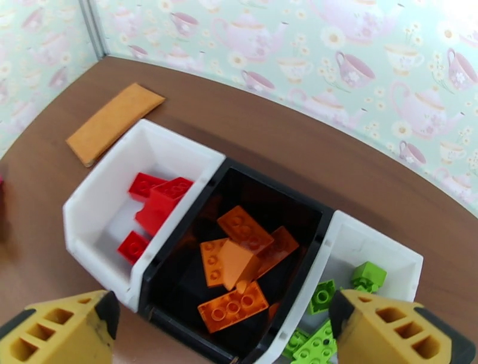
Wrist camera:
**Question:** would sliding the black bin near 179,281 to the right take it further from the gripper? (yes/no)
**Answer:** No.

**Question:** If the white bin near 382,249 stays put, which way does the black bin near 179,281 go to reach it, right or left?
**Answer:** Right.

